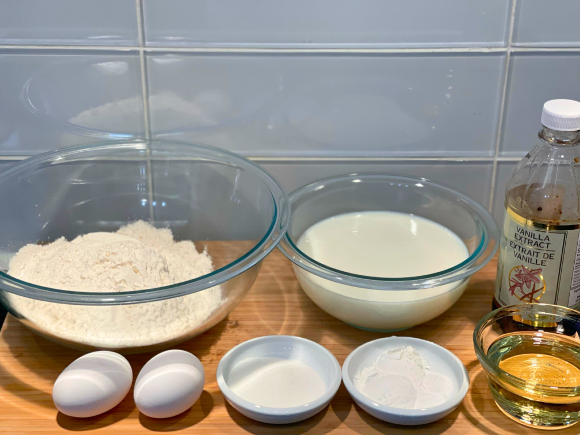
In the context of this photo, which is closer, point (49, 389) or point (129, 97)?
point (49, 389)

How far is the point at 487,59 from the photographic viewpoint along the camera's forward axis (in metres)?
0.82

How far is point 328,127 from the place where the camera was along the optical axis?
0.87m

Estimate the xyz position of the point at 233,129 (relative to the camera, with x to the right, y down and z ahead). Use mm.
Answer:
(-92, -143, 877)

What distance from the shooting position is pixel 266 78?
0.84 meters

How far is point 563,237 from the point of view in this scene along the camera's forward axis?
0.65 m

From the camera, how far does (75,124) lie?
87 cm

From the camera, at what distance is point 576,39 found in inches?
31.8

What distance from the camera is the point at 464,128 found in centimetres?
87

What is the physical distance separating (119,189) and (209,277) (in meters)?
0.36

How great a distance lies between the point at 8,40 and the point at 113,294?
0.47 metres

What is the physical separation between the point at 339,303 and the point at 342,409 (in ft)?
0.43

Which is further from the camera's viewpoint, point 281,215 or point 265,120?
point 265,120

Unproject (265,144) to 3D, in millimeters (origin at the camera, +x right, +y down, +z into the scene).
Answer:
(-40, -120, 887)

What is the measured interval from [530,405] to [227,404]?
0.34 meters

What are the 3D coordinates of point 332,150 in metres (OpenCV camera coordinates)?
(0.07, -0.11, 0.89)

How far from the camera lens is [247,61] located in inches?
32.5

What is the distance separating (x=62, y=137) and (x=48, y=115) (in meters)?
0.04

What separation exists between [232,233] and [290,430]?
0.37m

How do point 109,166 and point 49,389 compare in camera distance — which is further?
point 109,166

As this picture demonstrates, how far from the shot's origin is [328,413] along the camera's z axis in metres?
0.62
